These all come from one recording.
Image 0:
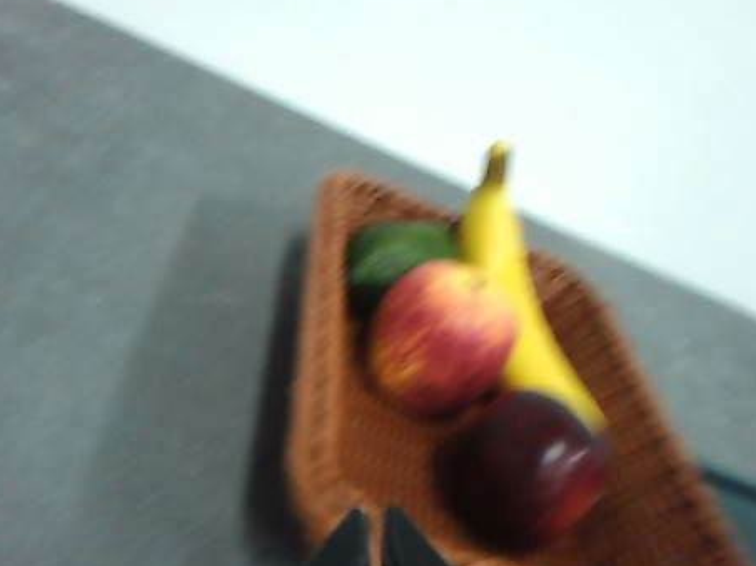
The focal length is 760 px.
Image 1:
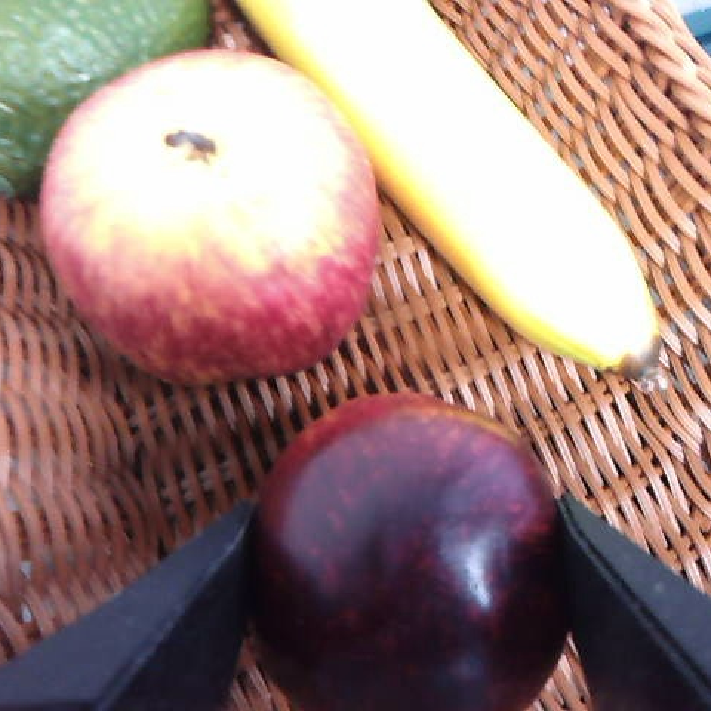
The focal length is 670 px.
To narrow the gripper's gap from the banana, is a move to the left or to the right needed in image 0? Right.
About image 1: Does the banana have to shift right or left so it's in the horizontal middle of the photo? Left.
